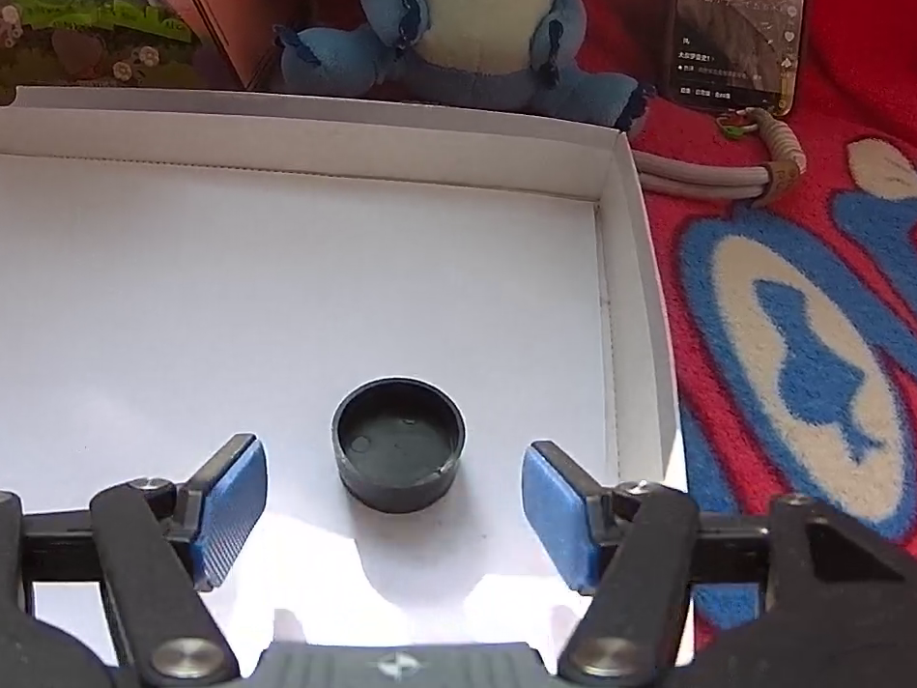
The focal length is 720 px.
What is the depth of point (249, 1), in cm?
30.3
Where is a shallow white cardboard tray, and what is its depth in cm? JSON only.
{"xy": [149, 278], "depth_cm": 23.7}
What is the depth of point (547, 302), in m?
0.232
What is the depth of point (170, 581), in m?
0.071
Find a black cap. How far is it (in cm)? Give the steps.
Pixel: (396, 427)
Edges: (398, 378), (398, 513)
Size in the image = 513 − 378 = 135 px
Real size ≈ 3.6 cm
Depth = focal length × real size ÷ size in the image = 720 × 3.6 ÷ 135 = 19.2 cm
